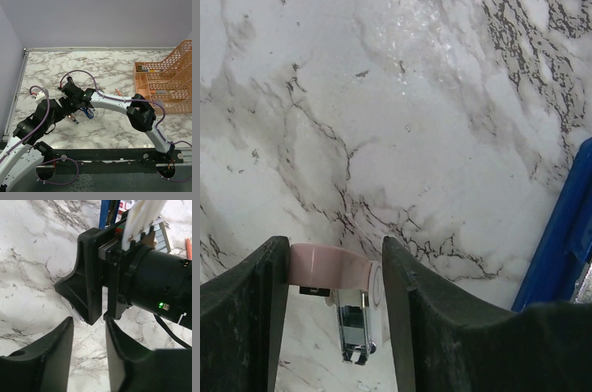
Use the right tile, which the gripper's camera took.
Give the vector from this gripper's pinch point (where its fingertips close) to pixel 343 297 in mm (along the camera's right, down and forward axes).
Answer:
(-2, 33, 34)

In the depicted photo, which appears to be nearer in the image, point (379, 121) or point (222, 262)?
point (379, 121)

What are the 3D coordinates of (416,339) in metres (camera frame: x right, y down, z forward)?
(0.004, 0.028, 0.071)

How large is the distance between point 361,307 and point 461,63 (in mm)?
129

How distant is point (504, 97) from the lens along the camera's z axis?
0.17 m

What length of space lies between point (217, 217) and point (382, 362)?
0.13 metres

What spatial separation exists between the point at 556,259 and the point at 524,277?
0.073 ft

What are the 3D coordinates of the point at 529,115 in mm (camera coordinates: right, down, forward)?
(58, -35, 165)

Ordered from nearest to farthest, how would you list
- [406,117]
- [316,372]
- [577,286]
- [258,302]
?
[258,302] → [577,286] → [406,117] → [316,372]

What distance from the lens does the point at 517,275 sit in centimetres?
18.4

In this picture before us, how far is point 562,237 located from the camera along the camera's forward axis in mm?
166

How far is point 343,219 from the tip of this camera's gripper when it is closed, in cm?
4.6

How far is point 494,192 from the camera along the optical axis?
0.577ft

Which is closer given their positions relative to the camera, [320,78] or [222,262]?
[320,78]

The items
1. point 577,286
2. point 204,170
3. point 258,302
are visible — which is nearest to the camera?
point 258,302

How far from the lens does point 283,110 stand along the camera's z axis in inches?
7.22

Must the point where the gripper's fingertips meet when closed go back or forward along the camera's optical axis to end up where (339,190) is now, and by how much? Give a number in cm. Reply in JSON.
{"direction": "forward", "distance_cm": 4.2}

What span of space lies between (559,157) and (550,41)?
0.05 m

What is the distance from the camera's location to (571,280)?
158 mm

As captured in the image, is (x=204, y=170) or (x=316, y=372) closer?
(x=204, y=170)

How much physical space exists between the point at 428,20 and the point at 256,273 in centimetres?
13.2

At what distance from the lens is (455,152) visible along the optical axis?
17.4 cm

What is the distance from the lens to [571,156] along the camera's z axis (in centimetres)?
16.6

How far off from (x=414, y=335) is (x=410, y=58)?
0.431 ft

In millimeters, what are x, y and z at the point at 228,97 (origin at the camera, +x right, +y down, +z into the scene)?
(-94, -55, 187)

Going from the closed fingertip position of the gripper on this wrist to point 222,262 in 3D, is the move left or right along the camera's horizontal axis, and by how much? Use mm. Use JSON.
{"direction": "left", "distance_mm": 86}

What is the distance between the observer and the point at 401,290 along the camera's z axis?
0.301ft
